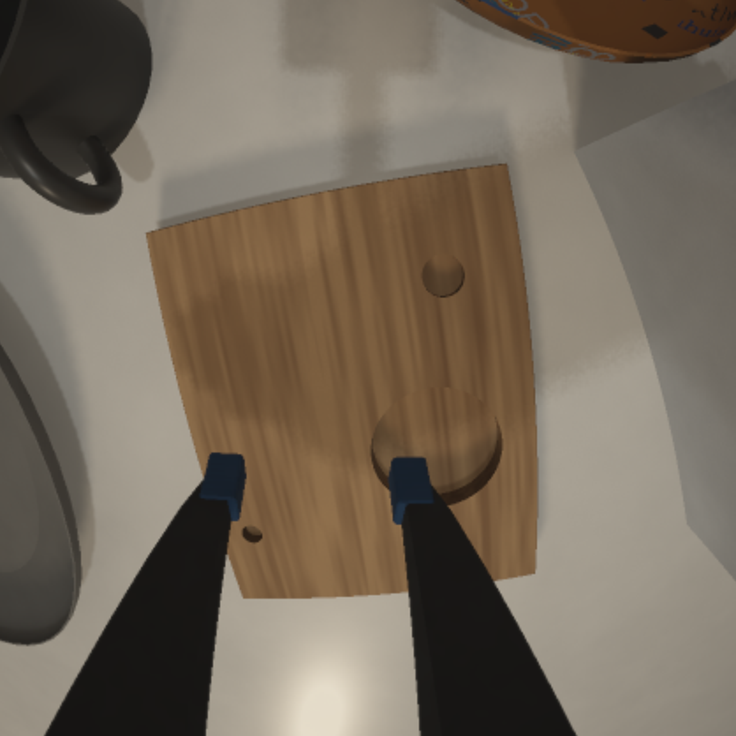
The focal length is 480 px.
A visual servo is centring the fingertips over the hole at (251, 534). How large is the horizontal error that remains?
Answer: 0.07 metres.
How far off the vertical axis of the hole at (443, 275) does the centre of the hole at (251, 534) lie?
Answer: 0.13 metres.
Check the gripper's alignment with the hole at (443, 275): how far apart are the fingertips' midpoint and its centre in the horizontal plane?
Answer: 0.06 metres.
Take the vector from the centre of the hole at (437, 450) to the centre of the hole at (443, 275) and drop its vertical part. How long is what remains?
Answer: 0.07 metres.
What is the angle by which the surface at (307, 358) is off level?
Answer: 0 deg.
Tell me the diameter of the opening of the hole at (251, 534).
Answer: 0.01 metres.
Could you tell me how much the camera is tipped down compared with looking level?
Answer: 74 deg.
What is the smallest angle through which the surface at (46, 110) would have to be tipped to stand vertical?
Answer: 0 deg.
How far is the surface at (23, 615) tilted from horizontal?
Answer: 27 deg.
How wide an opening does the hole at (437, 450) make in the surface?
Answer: 0.05 metres.
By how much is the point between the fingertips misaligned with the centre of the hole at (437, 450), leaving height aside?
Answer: 0.04 metres.
